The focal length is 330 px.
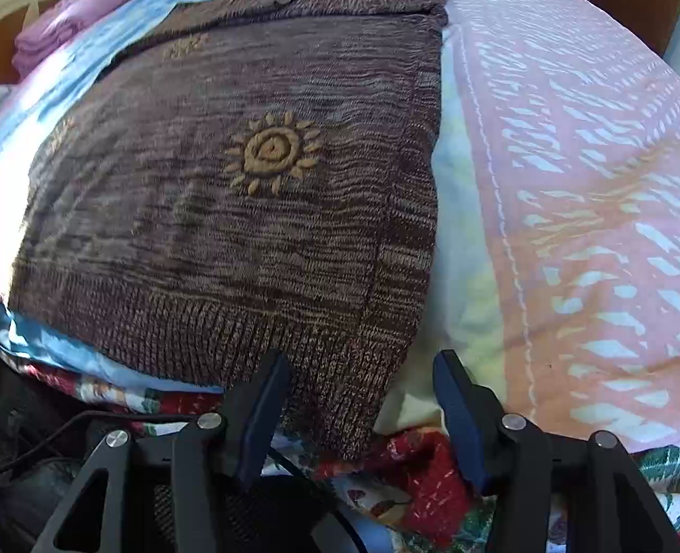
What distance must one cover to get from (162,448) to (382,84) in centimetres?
20.7

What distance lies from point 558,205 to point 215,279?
0.170m

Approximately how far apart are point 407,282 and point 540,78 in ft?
0.649

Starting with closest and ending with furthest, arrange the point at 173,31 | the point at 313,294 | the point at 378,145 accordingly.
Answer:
1. the point at 313,294
2. the point at 378,145
3. the point at 173,31

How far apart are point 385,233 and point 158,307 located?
0.389 feet

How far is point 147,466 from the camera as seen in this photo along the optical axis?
0.061 m

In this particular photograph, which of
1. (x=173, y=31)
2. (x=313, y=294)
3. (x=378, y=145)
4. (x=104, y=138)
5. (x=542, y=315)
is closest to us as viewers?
(x=542, y=315)

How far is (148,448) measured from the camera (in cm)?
6.7

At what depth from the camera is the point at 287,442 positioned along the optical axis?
0.117m

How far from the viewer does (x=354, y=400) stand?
0.361 feet

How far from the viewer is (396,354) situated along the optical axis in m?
0.114

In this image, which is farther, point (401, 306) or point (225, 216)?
point (225, 216)

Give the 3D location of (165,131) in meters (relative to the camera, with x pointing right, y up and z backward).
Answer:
(-0.126, 0.102, -0.195)

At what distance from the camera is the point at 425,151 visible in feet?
0.516

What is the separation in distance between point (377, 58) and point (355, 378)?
20.1 cm

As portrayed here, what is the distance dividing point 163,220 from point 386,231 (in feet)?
0.410

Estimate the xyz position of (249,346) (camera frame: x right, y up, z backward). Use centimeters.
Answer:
(-3.7, -2.8, -12.8)

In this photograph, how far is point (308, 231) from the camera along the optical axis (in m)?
0.147

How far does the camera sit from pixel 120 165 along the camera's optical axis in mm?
191

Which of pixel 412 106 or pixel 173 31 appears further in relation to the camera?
pixel 173 31

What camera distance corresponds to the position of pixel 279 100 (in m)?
0.185

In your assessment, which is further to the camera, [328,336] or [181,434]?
[328,336]

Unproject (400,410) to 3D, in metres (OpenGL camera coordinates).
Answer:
(0.021, -0.049, -0.111)
